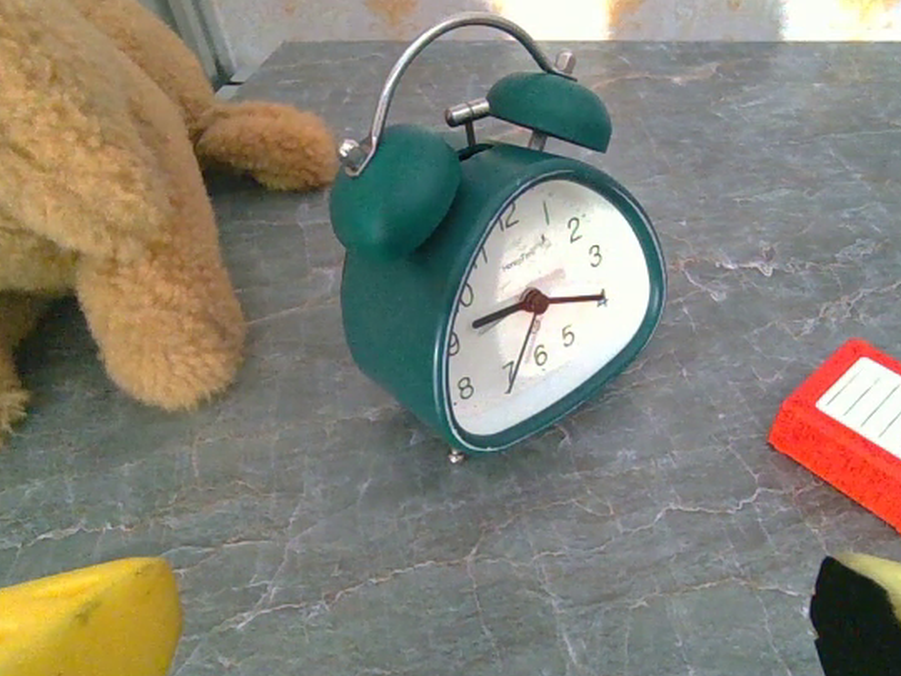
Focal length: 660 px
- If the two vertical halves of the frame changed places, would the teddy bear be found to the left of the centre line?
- No.
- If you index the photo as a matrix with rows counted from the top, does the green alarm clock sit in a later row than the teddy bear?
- Yes.
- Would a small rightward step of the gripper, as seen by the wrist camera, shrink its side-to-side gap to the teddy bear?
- No.
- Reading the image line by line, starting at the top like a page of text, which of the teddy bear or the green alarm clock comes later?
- The green alarm clock.
